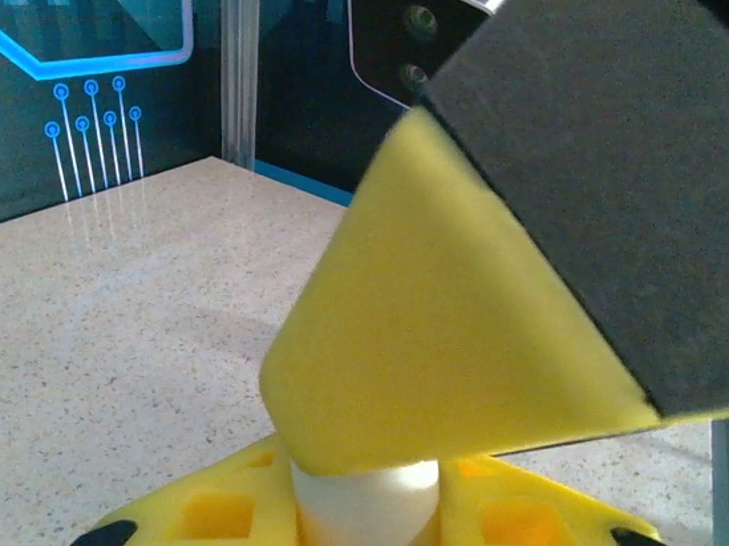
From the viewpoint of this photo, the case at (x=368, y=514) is 6.1 cm away.
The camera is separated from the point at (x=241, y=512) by 6.8 cm.
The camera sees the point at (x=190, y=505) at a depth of 6.6 cm.
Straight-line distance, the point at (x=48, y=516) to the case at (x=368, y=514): 32.0 cm.
